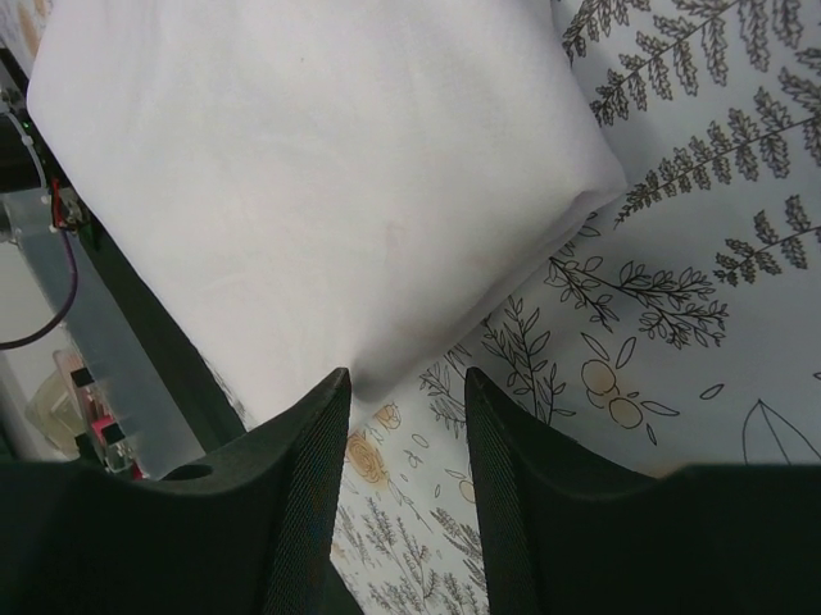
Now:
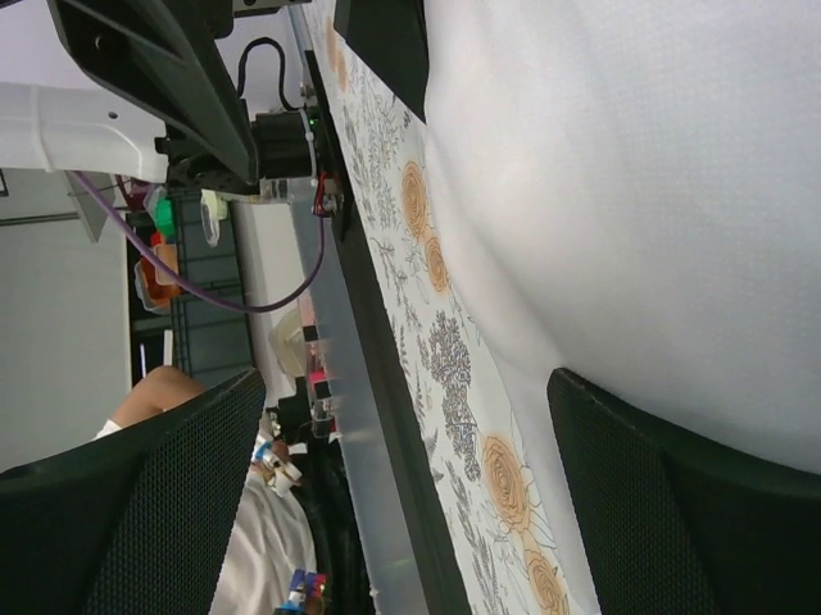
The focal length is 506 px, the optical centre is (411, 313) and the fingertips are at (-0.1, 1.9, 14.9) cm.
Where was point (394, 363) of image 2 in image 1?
[193, 361]
